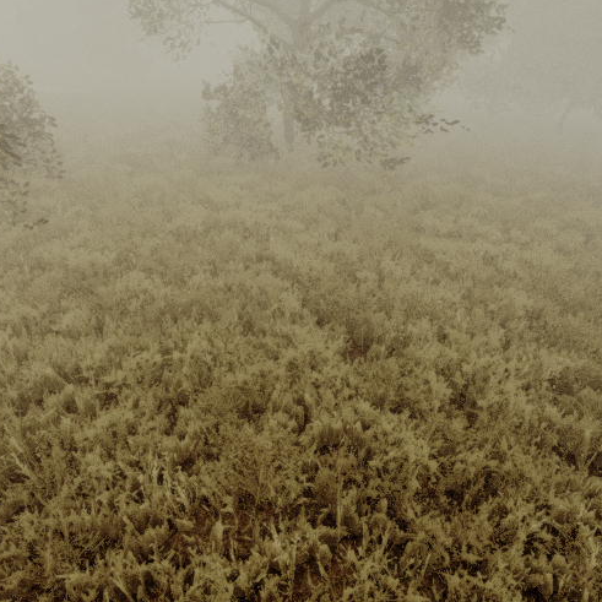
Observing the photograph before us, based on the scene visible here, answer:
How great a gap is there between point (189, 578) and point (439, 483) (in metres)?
2.33

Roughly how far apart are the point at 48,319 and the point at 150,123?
46.5 feet

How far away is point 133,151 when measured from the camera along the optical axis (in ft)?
43.2

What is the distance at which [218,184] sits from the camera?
10.6 meters

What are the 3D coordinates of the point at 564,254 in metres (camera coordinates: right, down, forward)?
(5.69, -1.02, 8.49)

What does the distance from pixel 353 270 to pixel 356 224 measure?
6.34 feet

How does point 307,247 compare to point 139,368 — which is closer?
point 139,368

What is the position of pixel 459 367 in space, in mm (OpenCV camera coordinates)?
(1884, 783, 4722)

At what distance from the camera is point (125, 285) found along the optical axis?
5.29m

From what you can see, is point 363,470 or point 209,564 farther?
point 363,470

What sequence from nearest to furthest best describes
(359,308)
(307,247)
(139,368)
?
(139,368), (359,308), (307,247)

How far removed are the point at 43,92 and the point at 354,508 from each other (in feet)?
94.0

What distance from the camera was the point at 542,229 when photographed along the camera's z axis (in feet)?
29.0

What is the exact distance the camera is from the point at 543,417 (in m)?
4.34

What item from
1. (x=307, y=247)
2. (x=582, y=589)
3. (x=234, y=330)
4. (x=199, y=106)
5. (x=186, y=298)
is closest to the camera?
(x=582, y=589)

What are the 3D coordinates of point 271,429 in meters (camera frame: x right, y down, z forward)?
(-0.29, 1.26, 3.89)

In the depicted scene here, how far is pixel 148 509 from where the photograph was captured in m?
3.12

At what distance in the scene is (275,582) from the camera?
9.02 feet

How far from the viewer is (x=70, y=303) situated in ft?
17.1

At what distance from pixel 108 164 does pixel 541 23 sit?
25.8 m

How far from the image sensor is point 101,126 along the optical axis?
1636 centimetres

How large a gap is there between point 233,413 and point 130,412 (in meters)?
0.99

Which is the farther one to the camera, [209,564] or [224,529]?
[224,529]
